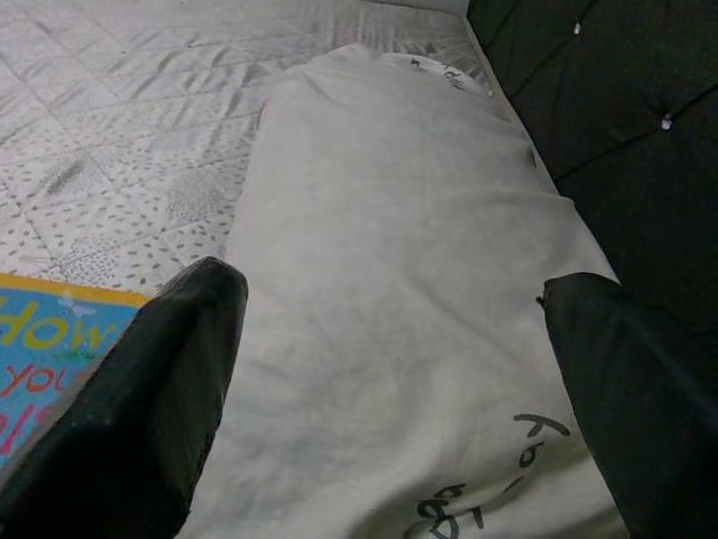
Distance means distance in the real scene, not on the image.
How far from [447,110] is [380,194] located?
6.28 inches

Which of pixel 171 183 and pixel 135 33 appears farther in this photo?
pixel 135 33

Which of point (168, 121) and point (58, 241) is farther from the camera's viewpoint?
point (168, 121)

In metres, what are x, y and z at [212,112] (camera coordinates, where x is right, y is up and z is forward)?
(-0.226, 0.233, 0.696)

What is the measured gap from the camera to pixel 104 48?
80.0cm

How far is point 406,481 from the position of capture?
23.0cm

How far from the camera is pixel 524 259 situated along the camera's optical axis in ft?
1.01

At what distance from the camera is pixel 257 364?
262 millimetres

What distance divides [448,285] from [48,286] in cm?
36.4

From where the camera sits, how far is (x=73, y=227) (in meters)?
0.48

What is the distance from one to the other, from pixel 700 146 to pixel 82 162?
672 mm

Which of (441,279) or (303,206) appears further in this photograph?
(303,206)

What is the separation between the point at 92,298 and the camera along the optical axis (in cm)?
41.0

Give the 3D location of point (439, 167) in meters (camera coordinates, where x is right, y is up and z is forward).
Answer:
(0.061, 0.076, 0.357)

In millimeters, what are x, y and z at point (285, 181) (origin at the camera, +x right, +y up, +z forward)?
(-60, 67, 365)

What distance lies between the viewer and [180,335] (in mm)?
65

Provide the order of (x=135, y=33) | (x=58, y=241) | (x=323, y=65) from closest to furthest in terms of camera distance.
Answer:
(x=58, y=241) < (x=323, y=65) < (x=135, y=33)

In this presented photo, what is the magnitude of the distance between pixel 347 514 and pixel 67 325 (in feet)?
0.97

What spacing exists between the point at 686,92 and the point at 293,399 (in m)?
0.47

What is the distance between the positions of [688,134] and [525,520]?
0.40 metres

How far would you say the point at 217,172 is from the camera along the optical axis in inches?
23.03

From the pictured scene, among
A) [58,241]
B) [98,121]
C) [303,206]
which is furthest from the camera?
[98,121]

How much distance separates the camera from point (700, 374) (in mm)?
62
